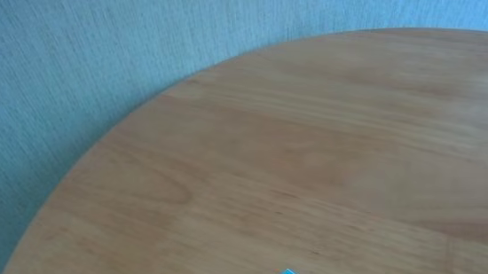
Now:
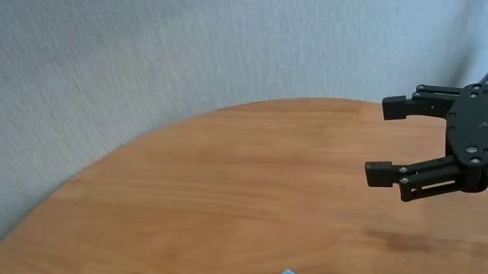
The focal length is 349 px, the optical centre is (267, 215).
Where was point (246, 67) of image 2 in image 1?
out of view
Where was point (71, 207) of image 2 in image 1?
[189, 109]
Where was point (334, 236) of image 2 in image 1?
out of view
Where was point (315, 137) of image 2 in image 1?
out of view
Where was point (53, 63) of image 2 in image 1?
out of view
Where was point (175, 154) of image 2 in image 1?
[315, 69]
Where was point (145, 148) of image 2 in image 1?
[275, 58]
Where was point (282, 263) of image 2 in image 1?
out of view
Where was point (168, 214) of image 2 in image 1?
[318, 132]
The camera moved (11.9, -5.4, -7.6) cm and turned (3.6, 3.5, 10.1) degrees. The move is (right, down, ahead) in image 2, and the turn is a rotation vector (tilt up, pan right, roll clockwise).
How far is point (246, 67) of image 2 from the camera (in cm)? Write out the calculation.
Same point in image 1: out of view, so can't triangulate
Depth by eye ≈ 57.3 cm
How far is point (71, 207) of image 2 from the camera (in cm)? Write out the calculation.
Same point in image 1: (189, 109)
Lens distortion: small
Without the rotation = (189, 109) rotated by (-3.6, -3.5, -10.1) degrees = (152, 148)
Disparity in x = 152 - 71 = 81 px
Pixels from centre = 152 - 267 = -115 px
Depth = (focal length · move right - pixels from centre · move ahead) / disparity = (349 · 11.9 - (-115) · (-7.6)) / 81 = (4153.1 - 874) / 81 = 3279.1 / 81 = 40.5 cm
